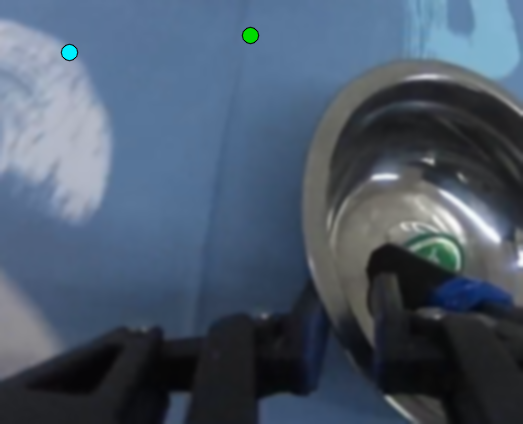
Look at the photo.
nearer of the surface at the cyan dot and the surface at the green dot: The surface at the cyan dot.
